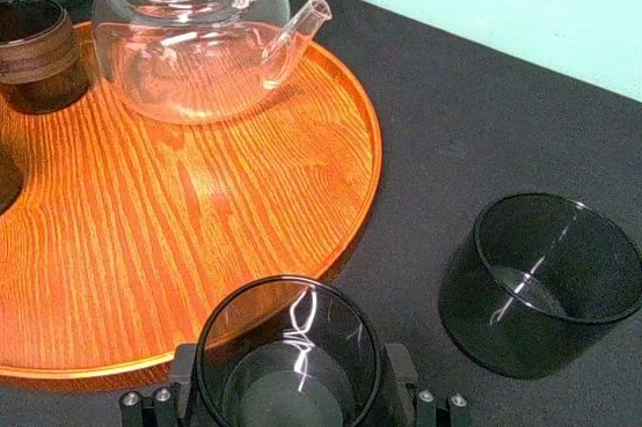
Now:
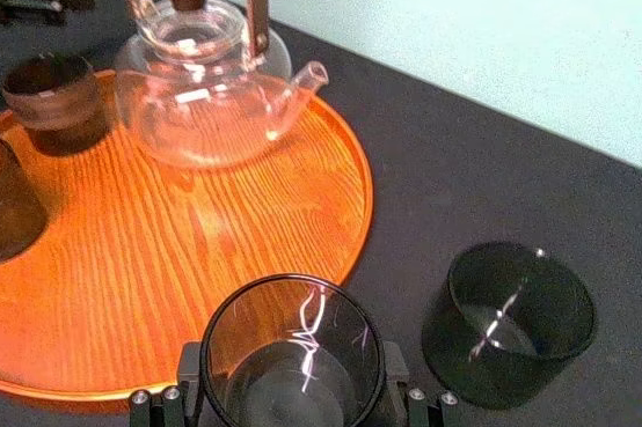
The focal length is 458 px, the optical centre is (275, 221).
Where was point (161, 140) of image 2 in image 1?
[147, 93]
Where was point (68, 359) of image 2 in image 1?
[47, 333]
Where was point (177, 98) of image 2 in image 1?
[163, 44]
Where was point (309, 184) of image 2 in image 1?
[311, 138]
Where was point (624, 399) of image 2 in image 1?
out of view
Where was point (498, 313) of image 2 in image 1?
[525, 274]
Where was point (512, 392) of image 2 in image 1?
[547, 360]
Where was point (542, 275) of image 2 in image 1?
[581, 232]
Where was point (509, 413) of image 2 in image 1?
[539, 383]
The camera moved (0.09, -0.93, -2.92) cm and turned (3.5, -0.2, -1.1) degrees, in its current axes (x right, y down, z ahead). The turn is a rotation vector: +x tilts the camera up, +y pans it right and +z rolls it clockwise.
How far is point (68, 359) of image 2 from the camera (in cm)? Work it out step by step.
Same point in image 1: (47, 333)
Lens distortion: small
Without the rotation = (47, 333) rotated by (-3.5, 0.2, 1.1) degrees = (43, 358)
Parallax in x = 43 - 68 = -25 px
Pixels from centre = 43 - 275 = -232 px
Depth = (focal length * move right - pixels from centre * move ahead) / parallax = (458 * 0.09 - (-232) * (-2.92)) / (-25) = (41.22 - 677.44) / (-25) = -636.22 / (-25) = 25.4 cm
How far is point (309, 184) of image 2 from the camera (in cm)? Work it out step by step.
Same point in image 1: (311, 138)
Lens distortion: small
Without the rotation = (311, 138) rotated by (-3.5, 0.2, 1.1) degrees = (314, 167)
Parallax in y = 167 - 184 = -17 px
Pixels from centre = 167 - 221 = -54 px
Depth = (focal length * move down - pixels from centre * move ahead) / parallax = (458 * (-0.93) - (-54) * (-2.92)) / (-17) = (-425.94 - 157.68) / (-17) = -583.62 / (-17) = 34.3 cm
